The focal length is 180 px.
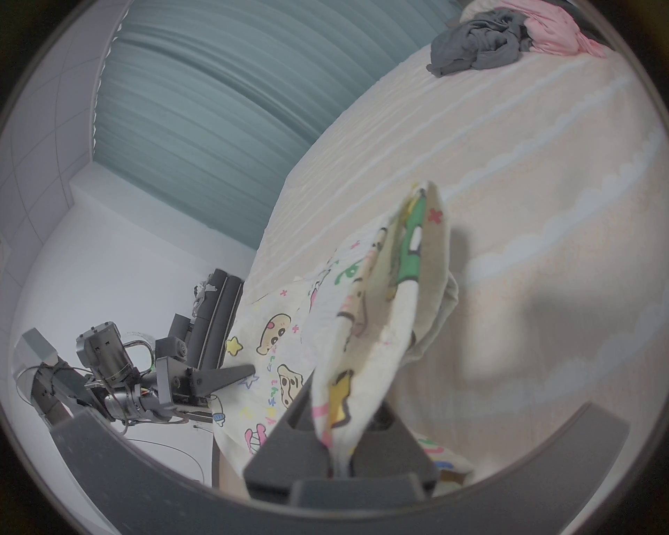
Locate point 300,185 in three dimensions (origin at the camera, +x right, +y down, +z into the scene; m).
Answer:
(-0.124, -0.309, 0.631)

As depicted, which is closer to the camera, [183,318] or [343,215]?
[343,215]

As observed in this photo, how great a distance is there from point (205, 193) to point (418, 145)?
213.0 cm

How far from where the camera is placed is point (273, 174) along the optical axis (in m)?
1.494

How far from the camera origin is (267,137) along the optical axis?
47.96 inches

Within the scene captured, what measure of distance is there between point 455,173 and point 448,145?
51 millimetres

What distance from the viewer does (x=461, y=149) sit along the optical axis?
0.447 ft

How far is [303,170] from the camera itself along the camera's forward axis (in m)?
0.746

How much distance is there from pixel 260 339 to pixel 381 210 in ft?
0.656

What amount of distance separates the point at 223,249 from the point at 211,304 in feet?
2.228

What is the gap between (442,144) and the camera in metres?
0.160

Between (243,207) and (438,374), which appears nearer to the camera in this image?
(438,374)

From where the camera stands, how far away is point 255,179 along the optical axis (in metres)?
1.527

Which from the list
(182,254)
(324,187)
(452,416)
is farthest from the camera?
(182,254)

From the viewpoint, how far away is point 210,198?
1640mm

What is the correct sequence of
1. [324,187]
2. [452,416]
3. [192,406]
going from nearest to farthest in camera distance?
[452,416], [192,406], [324,187]

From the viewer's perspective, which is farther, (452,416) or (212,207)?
(212,207)

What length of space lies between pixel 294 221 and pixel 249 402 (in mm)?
398

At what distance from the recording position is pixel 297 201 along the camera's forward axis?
21.11 inches

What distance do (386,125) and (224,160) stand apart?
5.473 ft

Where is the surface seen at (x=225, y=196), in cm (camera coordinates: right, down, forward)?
(-113.6, -74.9, 165.2)

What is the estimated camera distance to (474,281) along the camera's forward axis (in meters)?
0.093

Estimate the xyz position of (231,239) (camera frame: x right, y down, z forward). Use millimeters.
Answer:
(-1282, -361, 2071)
